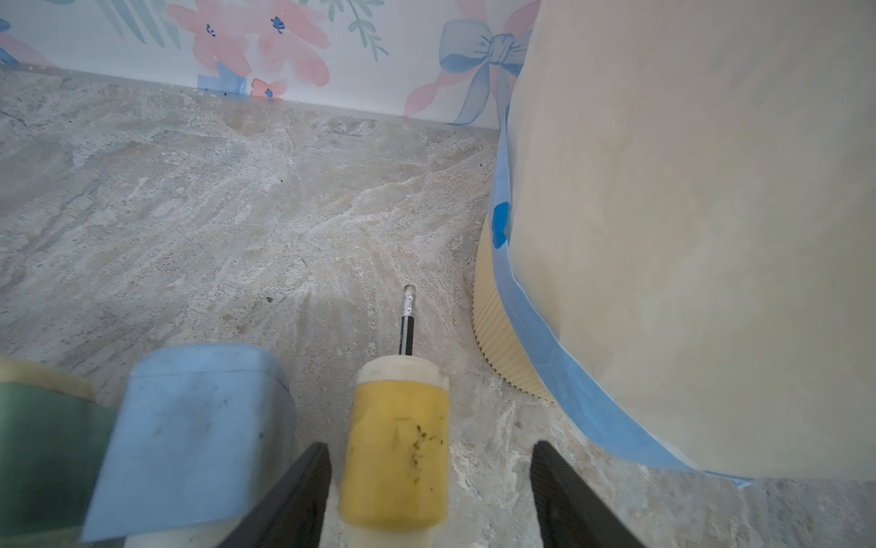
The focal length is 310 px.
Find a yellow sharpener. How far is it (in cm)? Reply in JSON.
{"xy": [395, 450], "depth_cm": 12.4}
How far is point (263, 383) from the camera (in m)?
0.134
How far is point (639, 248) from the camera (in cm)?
10.0
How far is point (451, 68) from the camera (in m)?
0.362
